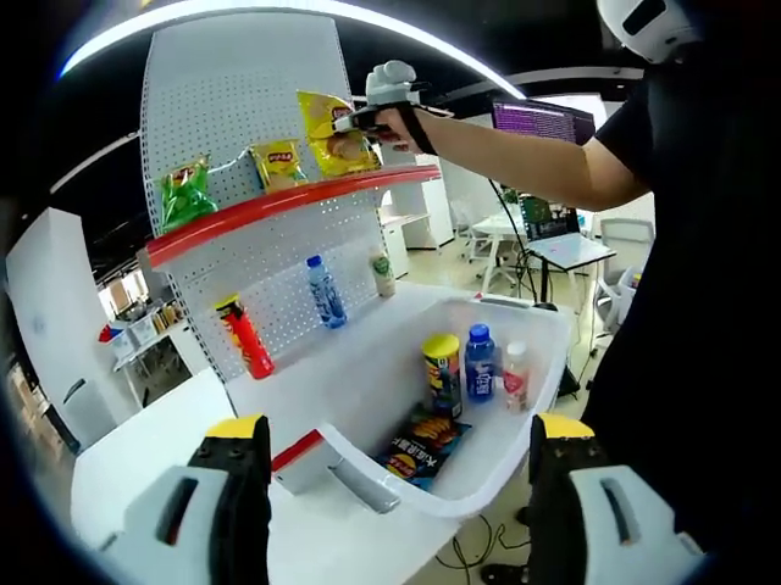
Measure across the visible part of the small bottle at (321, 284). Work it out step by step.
True size ≈ 20.3 cm
Endpoints: (312, 257), (337, 326)
Apparent size = √((337 − 312)² + (326 − 257)²) = 73 px
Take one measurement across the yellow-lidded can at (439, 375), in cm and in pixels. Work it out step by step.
True size ≈ 6.0 cm
Endpoints: (428, 376), (459, 375)
Apparent size = √((459 − 428)² + (376 − 375)²) = 31 px
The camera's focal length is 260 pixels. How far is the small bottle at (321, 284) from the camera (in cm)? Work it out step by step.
Distance from the camera = focal length × true size / apparent size = 260 × 20.3 / 73 = 72.3 cm
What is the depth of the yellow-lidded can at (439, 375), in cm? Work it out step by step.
Distance from the camera = focal length × true size / apparent size = 260 × 6.0 / 31 = 50.3 cm
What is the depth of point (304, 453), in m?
0.356
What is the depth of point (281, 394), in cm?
48.7
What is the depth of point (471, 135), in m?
0.283
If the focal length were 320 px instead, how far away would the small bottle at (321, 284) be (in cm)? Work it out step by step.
Distance from the camera = focal length × true size / apparent size = 320 × 20.3 / 73 = 89.0 cm
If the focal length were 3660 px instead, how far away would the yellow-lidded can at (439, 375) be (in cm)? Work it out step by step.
Distance from the camera = focal length × true size / apparent size = 3660 × 6.0 / 31 = 708.4 cm
